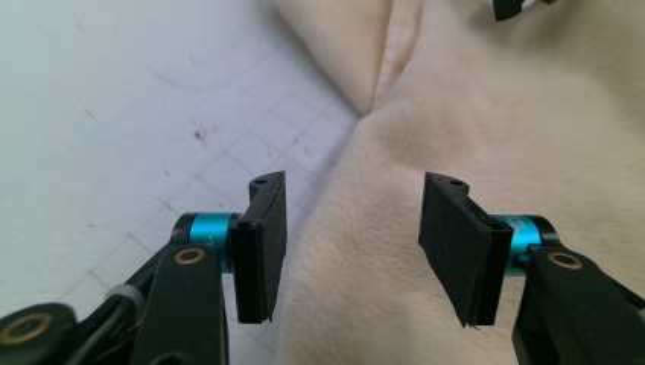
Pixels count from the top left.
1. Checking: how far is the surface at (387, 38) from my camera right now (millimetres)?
225
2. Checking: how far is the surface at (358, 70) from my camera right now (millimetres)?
211
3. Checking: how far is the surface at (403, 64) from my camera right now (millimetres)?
218
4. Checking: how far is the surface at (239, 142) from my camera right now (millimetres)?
179
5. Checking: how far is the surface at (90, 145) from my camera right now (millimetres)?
162
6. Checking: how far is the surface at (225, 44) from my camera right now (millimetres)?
216
